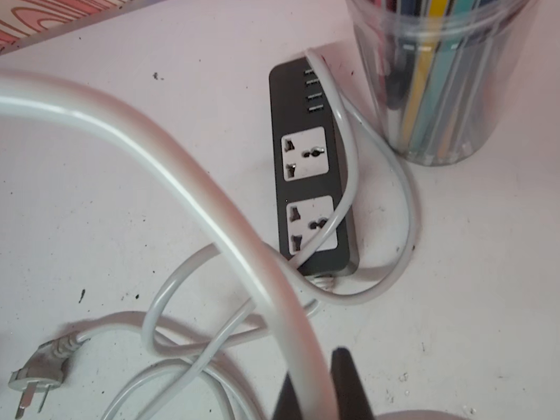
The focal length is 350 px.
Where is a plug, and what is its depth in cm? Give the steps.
Pixel: (42, 374)
Endpoints: (27, 361), (60, 386)
Span in the image = sqrt((60 - 27)**2 + (386 - 361)**2) = 41 px
True span ~ 3.1 cm
Depth = focal length * true span / span in the image = 350 * 3.1 / 41 = 26.5 cm
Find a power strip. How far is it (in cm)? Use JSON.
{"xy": [309, 163], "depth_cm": 25.8}
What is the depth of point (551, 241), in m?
0.228
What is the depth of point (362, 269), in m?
0.253
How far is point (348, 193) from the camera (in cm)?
23.7
